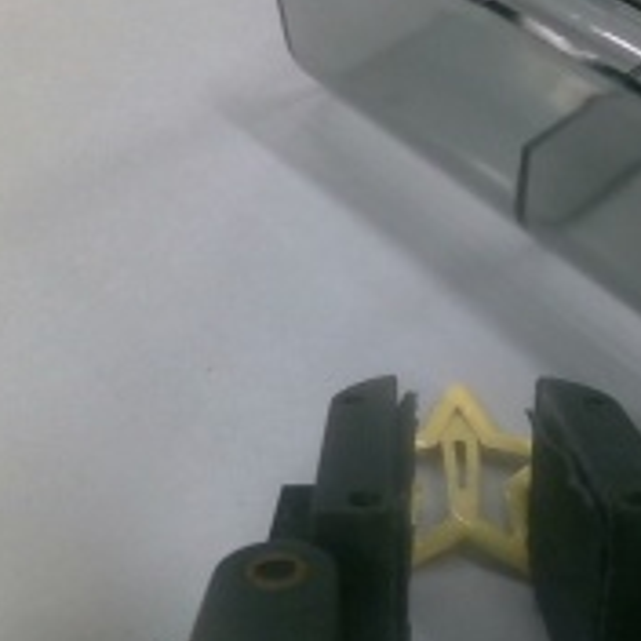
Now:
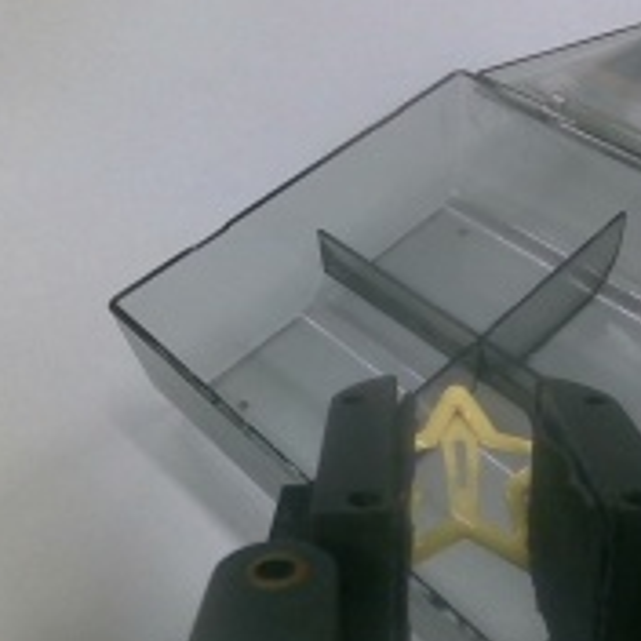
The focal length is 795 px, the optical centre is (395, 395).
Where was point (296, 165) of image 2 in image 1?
out of view
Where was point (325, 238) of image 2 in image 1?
out of view
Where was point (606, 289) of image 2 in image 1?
out of view
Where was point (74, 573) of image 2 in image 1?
[173, 278]
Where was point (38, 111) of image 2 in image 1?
out of view
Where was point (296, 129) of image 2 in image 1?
out of view
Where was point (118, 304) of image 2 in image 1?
out of view
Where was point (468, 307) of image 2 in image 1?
out of view
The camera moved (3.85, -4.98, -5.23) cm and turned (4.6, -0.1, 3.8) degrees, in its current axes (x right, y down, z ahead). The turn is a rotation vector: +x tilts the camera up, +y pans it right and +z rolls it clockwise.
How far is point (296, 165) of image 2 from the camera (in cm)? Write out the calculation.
Same point in image 1: out of view, so can't triangulate
Depth ≈ 27.6 cm
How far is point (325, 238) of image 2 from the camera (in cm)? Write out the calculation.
Same point in image 1: out of view, so can't triangulate
Depth ≈ 21.8 cm
